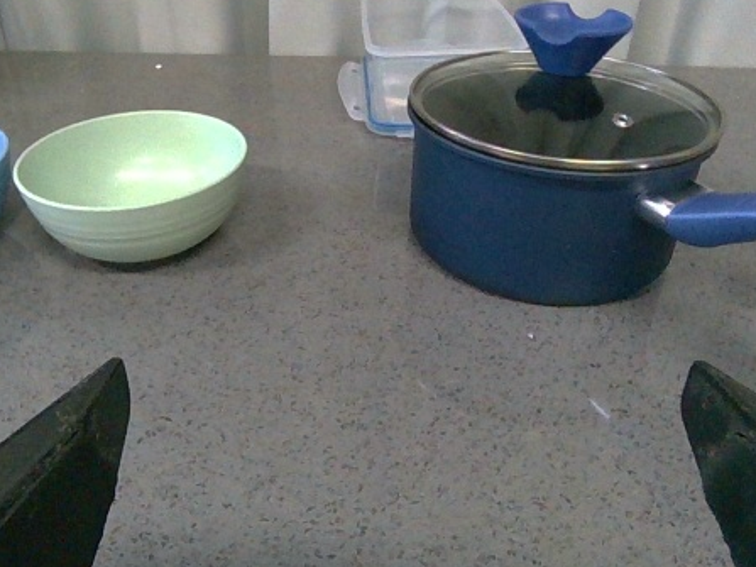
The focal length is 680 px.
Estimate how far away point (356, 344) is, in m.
0.338
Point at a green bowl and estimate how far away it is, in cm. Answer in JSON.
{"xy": [127, 188], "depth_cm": 45.2}
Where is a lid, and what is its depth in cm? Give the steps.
Location: (665, 124)
Opposite edges: (409, 102), (721, 123)
Span in the image = sqrt((721 - 409)**2 + (123 - 102)**2) = 313 px
Real span ~ 16.4 cm
Depth = focal length * real span / span in the image = 680 * 16.4 / 313 = 35.6 cm
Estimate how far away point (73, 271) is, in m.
0.393
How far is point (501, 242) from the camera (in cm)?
35.3
